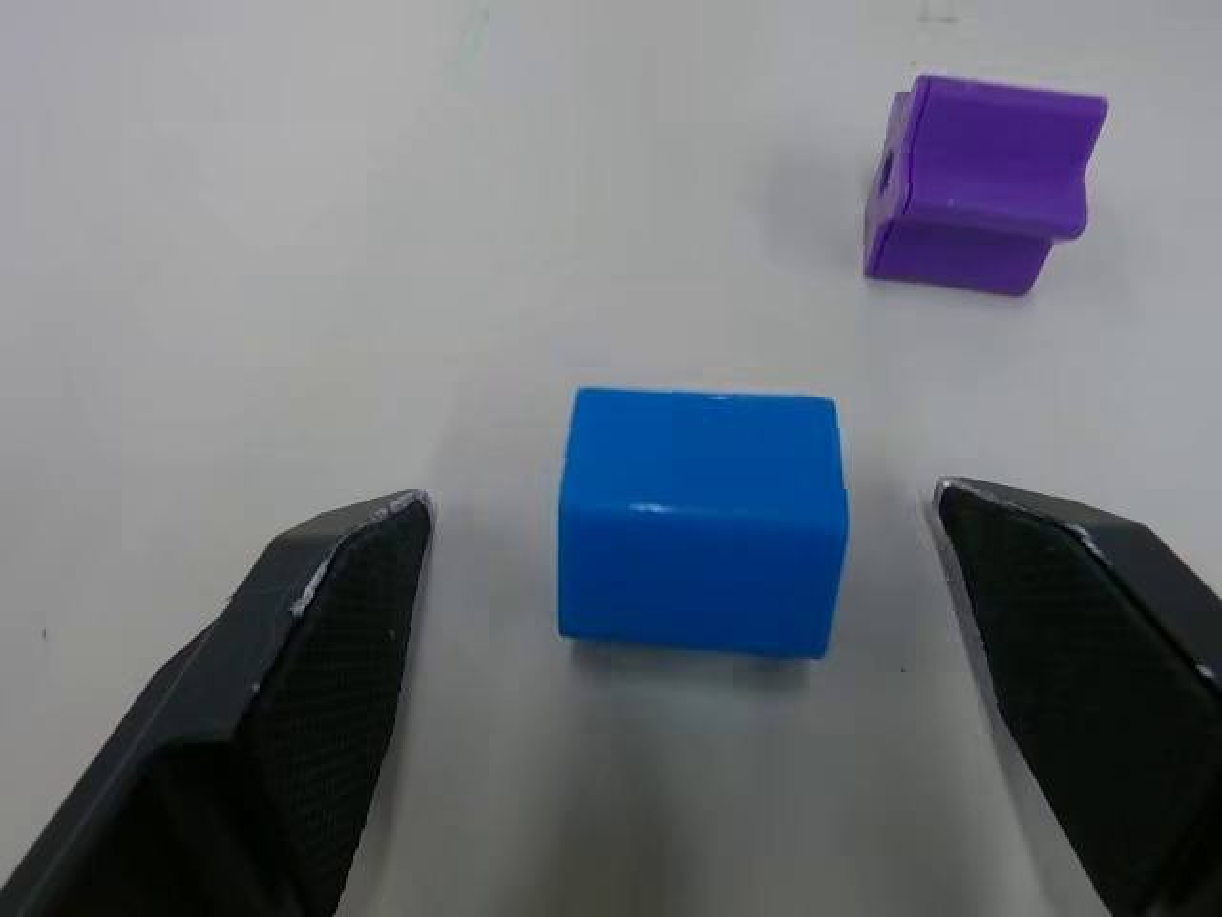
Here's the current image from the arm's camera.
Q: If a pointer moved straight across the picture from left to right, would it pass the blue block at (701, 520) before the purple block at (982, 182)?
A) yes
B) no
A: A
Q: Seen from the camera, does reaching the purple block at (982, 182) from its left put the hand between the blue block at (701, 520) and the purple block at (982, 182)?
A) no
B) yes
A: B
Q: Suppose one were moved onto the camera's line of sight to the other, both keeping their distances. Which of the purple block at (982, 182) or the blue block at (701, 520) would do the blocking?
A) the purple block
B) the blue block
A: B
